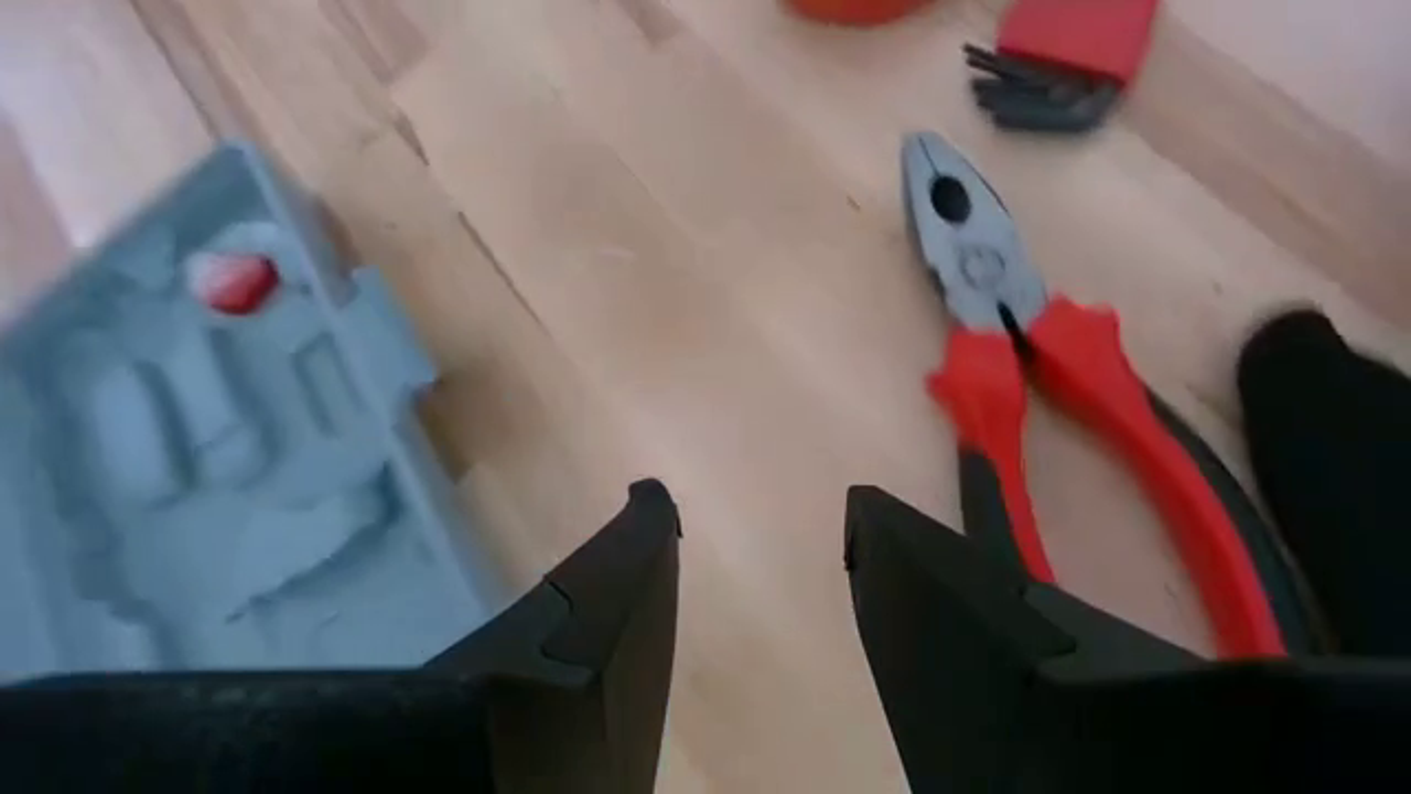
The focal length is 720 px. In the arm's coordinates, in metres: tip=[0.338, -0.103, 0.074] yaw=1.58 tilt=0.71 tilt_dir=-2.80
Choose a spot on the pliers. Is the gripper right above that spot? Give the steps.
Pliers: pixel (1021, 331)
Spot straight below the gripper: (823, 561)
Error right in the picture ≈ 0.049 m
Error up in the picture ≈ 0.049 m
Picture right, in the arm's axes = (cos(yaw), sin(yaw)) = (cos(1.58), sin(1.58)) = (-0.009, 1.000)
Picture up, in the arm's axes = (-sin(yaw), cos(yaw)) = (-1.000, -0.009)
Move = error right × picture right + error up × picture up = 0.049 × (-0.009, 1.000) + 0.049 × (-1.000, -0.009) = (-0.049, 0.049) m
New position = tip + move = (0.338, -0.103) + (-0.049, 0.049) = (0.289, -0.054) m
Distance to move = √((-0.049)² + 0.049²) = 0.069 m
Lined up (within 0.02 m)? 0.069 ≥ 0.02, so no
